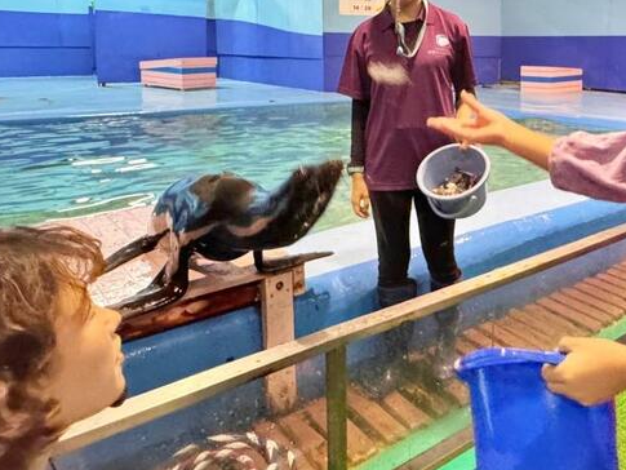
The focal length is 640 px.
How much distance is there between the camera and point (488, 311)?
2741mm

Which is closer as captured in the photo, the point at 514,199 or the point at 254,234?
the point at 254,234

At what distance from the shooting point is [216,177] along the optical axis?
2.08 m

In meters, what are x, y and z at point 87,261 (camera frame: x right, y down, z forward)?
(-0.28, 0.03, 0.83)

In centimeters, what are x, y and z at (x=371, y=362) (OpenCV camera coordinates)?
(22, 46, 236)

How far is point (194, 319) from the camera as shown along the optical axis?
2.11 metres

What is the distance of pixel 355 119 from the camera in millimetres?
2604

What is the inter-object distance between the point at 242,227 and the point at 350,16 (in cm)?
954

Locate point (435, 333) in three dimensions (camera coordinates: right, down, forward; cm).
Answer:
(45, 36, 234)

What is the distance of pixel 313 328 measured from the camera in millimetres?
2760

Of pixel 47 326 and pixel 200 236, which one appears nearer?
pixel 47 326

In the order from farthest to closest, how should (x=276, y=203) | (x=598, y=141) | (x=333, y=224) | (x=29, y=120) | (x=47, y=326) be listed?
(x=29, y=120), (x=333, y=224), (x=276, y=203), (x=598, y=141), (x=47, y=326)

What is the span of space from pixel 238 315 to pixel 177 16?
14.4 metres

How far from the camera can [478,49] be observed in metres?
13.2

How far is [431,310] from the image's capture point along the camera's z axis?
173cm

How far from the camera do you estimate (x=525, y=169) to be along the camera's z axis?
560 cm

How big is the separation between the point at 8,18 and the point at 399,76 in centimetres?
1494

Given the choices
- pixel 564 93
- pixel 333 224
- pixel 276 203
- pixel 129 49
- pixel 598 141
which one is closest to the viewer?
pixel 598 141

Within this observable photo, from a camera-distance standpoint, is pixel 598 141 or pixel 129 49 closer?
pixel 598 141

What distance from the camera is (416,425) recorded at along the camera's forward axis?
2.28 metres

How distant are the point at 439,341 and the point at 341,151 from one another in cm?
447

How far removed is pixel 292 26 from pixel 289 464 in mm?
10897

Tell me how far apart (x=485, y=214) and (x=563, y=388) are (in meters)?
3.17
